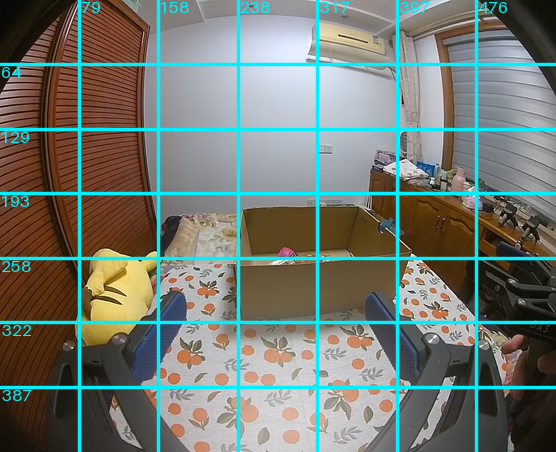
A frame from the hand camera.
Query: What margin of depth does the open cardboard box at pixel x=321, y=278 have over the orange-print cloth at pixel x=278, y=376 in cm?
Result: About 6 cm
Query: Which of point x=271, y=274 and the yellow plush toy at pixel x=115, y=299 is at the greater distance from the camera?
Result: The yellow plush toy at pixel x=115, y=299
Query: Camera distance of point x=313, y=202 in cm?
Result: About 233 cm
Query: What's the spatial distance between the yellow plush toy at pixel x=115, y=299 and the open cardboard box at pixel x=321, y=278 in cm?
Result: About 52 cm
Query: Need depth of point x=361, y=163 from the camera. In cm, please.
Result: About 219 cm
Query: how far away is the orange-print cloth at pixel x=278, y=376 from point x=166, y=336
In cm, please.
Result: About 24 cm
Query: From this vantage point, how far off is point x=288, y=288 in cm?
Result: About 32 cm
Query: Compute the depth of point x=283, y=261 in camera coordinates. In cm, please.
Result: About 45 cm
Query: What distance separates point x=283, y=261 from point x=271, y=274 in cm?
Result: About 15 cm
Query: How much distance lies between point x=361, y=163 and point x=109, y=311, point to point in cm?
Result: About 245 cm
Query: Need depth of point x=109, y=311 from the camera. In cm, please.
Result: About 38 cm
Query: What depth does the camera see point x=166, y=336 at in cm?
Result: About 8 cm
